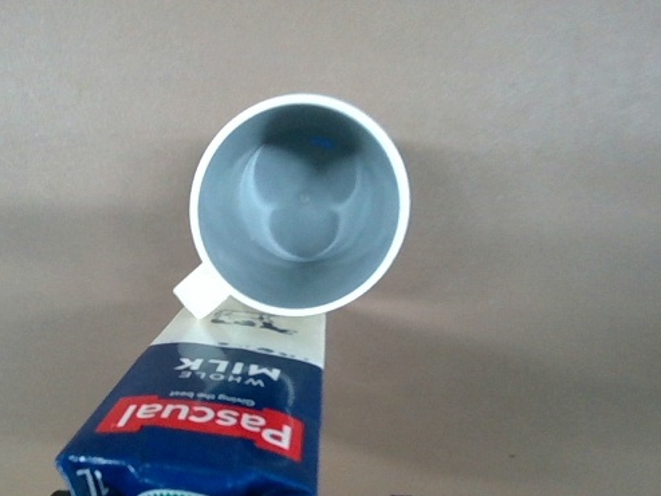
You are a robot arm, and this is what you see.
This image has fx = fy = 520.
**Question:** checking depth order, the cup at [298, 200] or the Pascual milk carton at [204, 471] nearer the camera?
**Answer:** Should be the Pascual milk carton.

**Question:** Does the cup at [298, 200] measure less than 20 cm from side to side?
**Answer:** yes

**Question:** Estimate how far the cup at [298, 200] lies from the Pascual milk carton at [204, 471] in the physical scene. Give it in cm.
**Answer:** My estimate is 19 cm.

